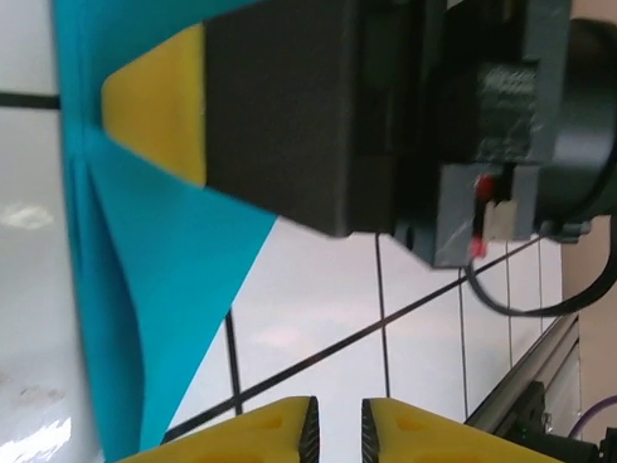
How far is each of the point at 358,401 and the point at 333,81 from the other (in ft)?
0.569

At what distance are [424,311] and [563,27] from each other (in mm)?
216

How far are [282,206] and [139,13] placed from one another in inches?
3.14

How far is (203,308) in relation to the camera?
165mm

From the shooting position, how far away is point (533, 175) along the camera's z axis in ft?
0.342

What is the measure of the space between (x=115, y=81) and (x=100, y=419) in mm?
90

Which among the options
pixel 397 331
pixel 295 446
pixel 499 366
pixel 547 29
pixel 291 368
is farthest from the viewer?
pixel 499 366

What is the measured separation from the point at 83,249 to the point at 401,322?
0.585 feet

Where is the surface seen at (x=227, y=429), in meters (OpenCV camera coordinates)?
(-0.012, 0.030, 0.076)

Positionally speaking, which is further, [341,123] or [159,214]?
[159,214]

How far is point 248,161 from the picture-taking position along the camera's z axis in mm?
111

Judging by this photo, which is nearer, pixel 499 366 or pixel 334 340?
pixel 334 340

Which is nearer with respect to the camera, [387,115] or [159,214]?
[387,115]

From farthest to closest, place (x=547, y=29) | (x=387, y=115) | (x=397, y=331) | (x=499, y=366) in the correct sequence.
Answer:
(x=499, y=366)
(x=397, y=331)
(x=387, y=115)
(x=547, y=29)

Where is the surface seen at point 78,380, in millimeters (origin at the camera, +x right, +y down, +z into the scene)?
(-61, 40, 135)

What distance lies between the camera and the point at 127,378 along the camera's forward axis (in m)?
0.144

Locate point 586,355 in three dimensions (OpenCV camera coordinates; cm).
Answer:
(36.6, 16.4, 63.3)

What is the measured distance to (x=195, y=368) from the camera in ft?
0.533

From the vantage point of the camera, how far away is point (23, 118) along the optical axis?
0.125m

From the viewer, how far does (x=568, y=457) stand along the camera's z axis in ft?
1.138

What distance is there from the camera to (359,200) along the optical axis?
11.9 cm

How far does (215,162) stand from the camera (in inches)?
4.42

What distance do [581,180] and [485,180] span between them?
39 mm
